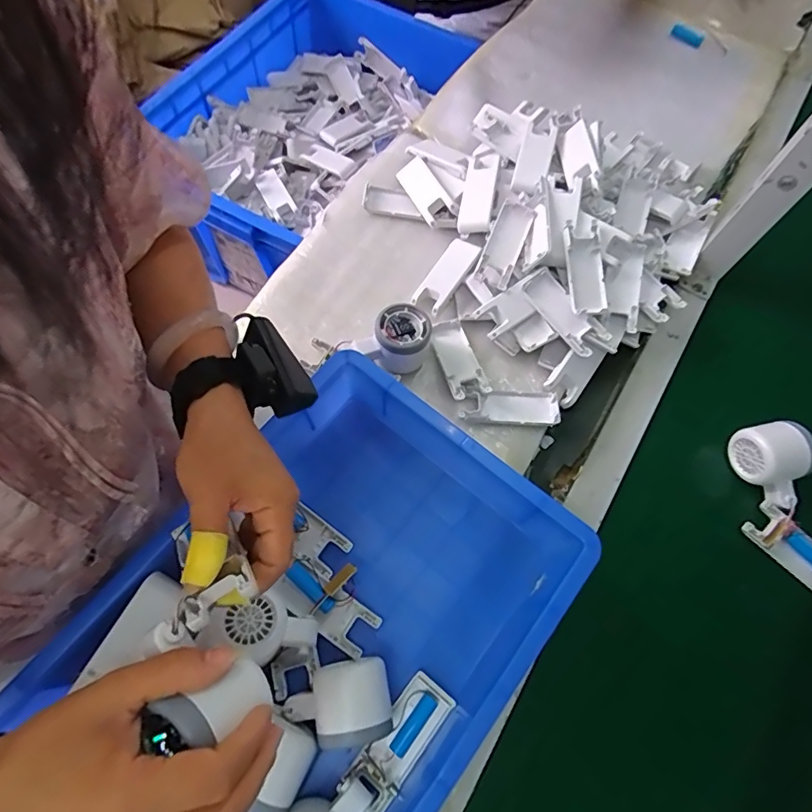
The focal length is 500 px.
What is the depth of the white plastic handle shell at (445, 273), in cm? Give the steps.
Edges: (480, 247), (430, 315)
Actual size ≈ 9.8 cm
Size in the image = sqrt((480 - 430)^2 + (315 - 247)^2) = 84 px
Depth = focal length * actual size / size in the image = 500 * 9.8 / 84 = 58.3 cm
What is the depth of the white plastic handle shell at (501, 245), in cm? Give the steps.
Edges: (521, 204), (488, 285)
Actual size ≈ 9.7 cm
Size in the image = sqrt((521 - 488)^2 + (285 - 204)^2) = 87 px
Depth = focal length * actual size / size in the image = 500 * 9.7 / 87 = 55.7 cm
